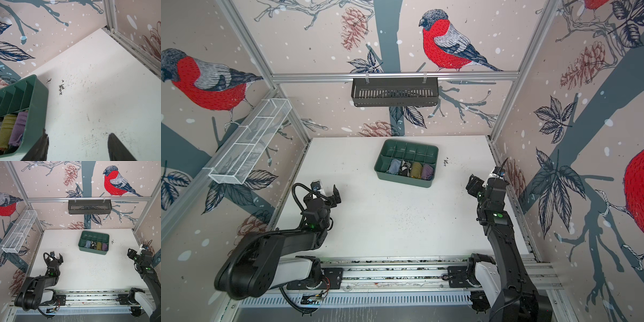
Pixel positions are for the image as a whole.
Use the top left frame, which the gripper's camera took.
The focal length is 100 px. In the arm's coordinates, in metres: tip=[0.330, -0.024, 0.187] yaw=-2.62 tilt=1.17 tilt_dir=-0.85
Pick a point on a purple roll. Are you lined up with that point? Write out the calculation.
Purple roll: pixel (18, 127)
Where the gripper would land if it went straight down: (108, 151)
Gap right in the picture ~ -0.225 m
Gap up in the picture ~ 0.054 m
Picture right, in the arm's axes = (cos(yaw), sin(yaw)) = (cos(-2.62), sin(-2.62)) = (-0.867, -0.498)
Picture up, in the arm's axes = (-sin(yaw), cos(yaw)) = (0.498, -0.867)
Move = gap right * picture right + gap up * picture up = -0.225 * (-0.867, -0.498) + 0.054 * (0.498, -0.867) = (0.222, 0.065) m
Goal = tip + move = (0.330, -0.024) + (0.222, 0.065) = (0.552, 0.041) m
Length of the move = sqrt(0.222**2 + 0.065**2) = 0.231 m
Lined up (within 0.02 m)? 0.231 >= 0.02, so no
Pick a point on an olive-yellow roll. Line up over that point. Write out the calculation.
Olive-yellow roll: pixel (6, 131)
Where the gripper would land if it went straight down: (108, 151)
Gap right in the picture ~ -0.274 m
Gap up in the picture ~ 0.050 m
Picture right, in the arm's axes = (cos(yaw), sin(yaw)) = (cos(-2.62), sin(-2.62)) = (-0.867, -0.498)
Picture up, in the arm's axes = (-sin(yaw), cos(yaw)) = (0.498, -0.867)
Move = gap right * picture right + gap up * picture up = -0.274 * (-0.867, -0.498) + 0.050 * (0.498, -0.867) = (0.262, 0.093) m
Goal = tip + move = (0.330, -0.024) + (0.262, 0.093) = (0.592, 0.069) m
Length of the move = sqrt(0.262**2 + 0.093**2) = 0.278 m
Lined up before the move (within 0.02 m)? 0.278 >= 0.02, so no
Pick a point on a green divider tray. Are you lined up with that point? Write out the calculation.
Green divider tray: pixel (37, 111)
Where the gripper would land if it went straight down: (108, 151)
Gap right in the picture ~ -0.193 m
Gap up in the picture ~ 0.100 m
Picture right, in the arm's axes = (cos(yaw), sin(yaw)) = (cos(-2.62), sin(-2.62)) = (-0.867, -0.498)
Picture up, in the arm's axes = (-sin(yaw), cos(yaw)) = (0.498, -0.867)
Move = gap right * picture right + gap up * picture up = -0.193 * (-0.867, -0.498) + 0.100 * (0.498, -0.867) = (0.217, 0.009) m
Goal = tip + move = (0.330, -0.024) + (0.217, 0.009) = (0.547, -0.015) m
Length of the move = sqrt(0.217**2 + 0.009**2) = 0.217 m
Lined up (within 0.02 m)? 0.217 >= 0.02, so no
